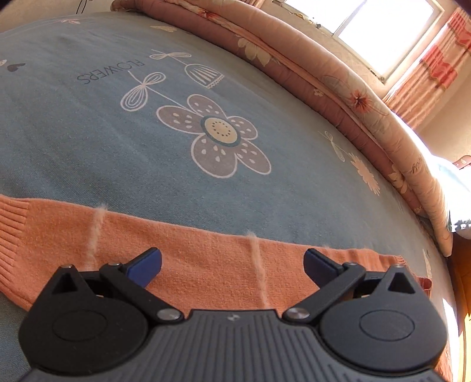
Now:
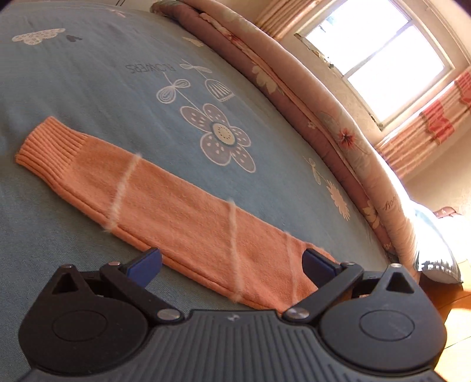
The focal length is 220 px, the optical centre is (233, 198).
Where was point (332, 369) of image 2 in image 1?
on the gripper
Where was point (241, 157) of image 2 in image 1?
[250, 156]
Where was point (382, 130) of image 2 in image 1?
[384, 83]
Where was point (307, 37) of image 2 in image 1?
[286, 2]
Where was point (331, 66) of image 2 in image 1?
[318, 26]
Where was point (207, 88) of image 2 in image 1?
[189, 76]
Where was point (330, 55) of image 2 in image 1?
[314, 16]
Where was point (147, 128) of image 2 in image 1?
[111, 157]
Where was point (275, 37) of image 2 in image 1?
[254, 5]
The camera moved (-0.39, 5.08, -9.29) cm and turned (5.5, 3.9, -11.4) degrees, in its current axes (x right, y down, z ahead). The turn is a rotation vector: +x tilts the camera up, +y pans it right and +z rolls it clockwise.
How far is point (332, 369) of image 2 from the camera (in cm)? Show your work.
Same point in image 1: it moves with the camera, so can't triangulate
Estimated depth ≈ 3.7 cm
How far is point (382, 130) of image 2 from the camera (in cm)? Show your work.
Same point in image 1: (384, 83)
Lens distortion: too large to triangulate
Estimated depth ≈ 192.5 cm
